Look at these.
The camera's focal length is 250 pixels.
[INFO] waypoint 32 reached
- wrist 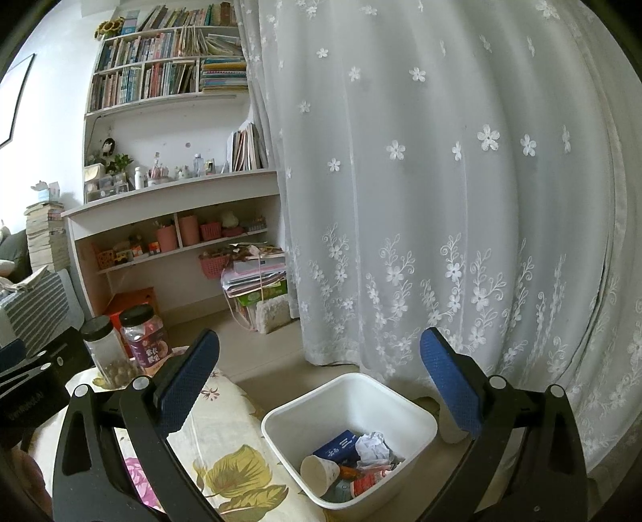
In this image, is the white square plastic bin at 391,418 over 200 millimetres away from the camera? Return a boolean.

True

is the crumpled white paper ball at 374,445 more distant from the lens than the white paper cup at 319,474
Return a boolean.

True

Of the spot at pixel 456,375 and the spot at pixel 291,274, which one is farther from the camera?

The spot at pixel 291,274.

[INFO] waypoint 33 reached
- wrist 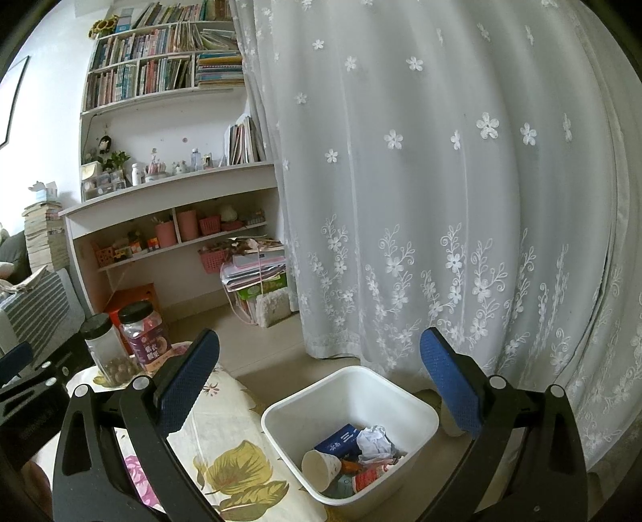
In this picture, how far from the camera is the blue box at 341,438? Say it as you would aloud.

Four hundred forty-four millimetres.

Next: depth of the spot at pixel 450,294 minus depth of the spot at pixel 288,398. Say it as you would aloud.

One hundred five millimetres.

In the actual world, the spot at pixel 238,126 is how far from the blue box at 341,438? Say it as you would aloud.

One thousand three hundred sixty-eight millimetres.

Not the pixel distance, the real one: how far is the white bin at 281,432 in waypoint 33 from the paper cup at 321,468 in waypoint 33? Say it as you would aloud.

One hundred four millimetres.

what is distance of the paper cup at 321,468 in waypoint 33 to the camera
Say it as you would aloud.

Three hundred thirty-four millimetres.

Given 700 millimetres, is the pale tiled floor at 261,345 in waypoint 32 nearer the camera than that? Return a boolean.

False

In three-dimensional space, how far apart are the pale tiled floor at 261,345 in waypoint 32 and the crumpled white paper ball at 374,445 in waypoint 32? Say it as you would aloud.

Seven hundred forty millimetres.

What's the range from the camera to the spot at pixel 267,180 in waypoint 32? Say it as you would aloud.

One thousand forty-three millimetres.

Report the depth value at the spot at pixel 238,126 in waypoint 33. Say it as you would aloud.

One thousand one hundred seven millimetres.

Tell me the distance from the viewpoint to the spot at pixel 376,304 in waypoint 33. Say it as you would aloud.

Five hundred fifty-one millimetres.

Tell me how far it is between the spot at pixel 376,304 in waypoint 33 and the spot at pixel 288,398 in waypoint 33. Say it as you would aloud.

Two hundred eighty-seven millimetres.

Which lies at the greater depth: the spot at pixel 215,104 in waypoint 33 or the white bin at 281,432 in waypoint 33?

The spot at pixel 215,104 in waypoint 33.

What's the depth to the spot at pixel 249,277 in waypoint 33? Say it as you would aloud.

One thousand seventy-eight millimetres.

